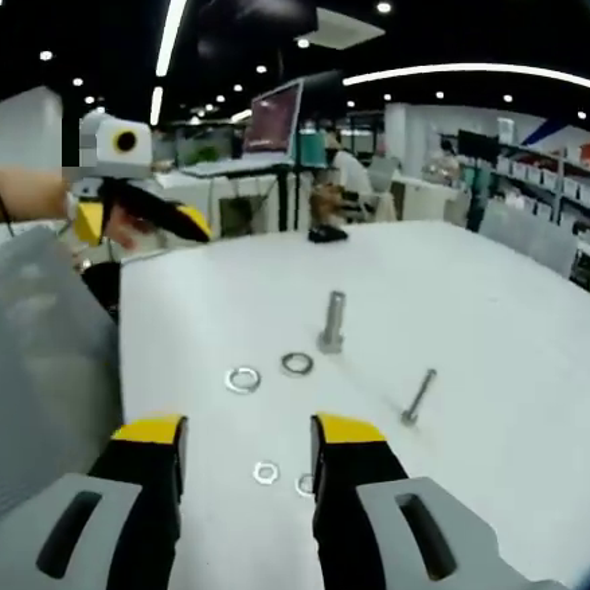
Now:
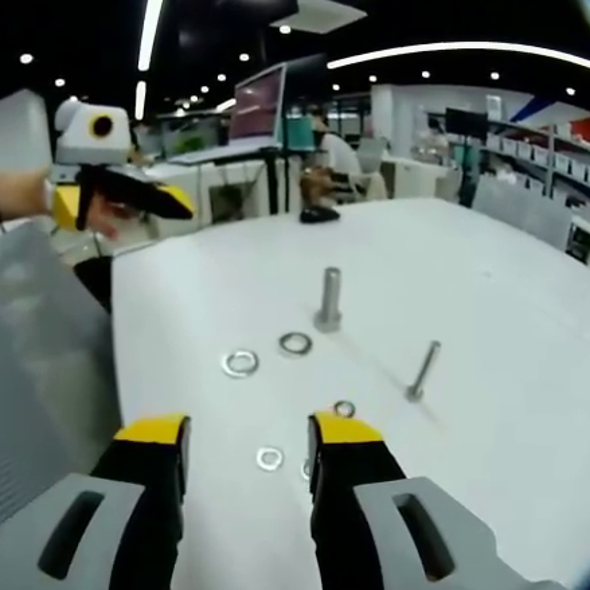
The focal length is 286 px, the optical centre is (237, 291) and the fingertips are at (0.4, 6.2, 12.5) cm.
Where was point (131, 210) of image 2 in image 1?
[149, 225]
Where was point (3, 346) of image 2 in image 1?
[9, 347]
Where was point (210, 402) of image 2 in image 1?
[212, 414]
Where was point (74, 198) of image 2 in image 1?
[97, 216]
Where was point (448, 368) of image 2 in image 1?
[445, 394]
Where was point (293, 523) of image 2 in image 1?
[288, 534]
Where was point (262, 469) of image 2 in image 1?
[258, 483]
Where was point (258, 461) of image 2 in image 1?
[255, 475]
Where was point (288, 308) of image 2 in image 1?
[292, 328]
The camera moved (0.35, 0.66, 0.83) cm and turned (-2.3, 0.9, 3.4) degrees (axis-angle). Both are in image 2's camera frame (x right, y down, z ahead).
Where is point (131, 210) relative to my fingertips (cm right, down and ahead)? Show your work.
In image 1: (149, 225)
Lens distortion: small
With the camera's turn undone = (149, 225) rotated by (2.3, -0.9, -3.4) degrees = (139, 218)
Disparity in x = 139 - 131 = 8 px, too small to triangulate
Depth ~ 28.9 cm
Right of the camera ~ -11.7 cm
Down from the camera ~ -8.9 cm
Offset = (right, down, depth) - fingertips = (-11.7, -8.9, 28.9) - (0.4, 6.2, 12.5) = (-12.1, -15.1, 16.4) cm
Between the fingers? no
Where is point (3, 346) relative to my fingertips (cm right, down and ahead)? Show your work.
In image 1: (9, 347)
Lens distortion: too large to triangulate
Depth ~ 16.3 cm
Right of the camera ~ -18.1 cm
Down from the camera ~ 4.2 cm
Offset = (right, down, depth) - fingertips = (-18.1, 4.2, 16.3) - (0.4, 6.2, 12.5) = (-18.5, -2.0, 3.8) cm
Between the fingers? no
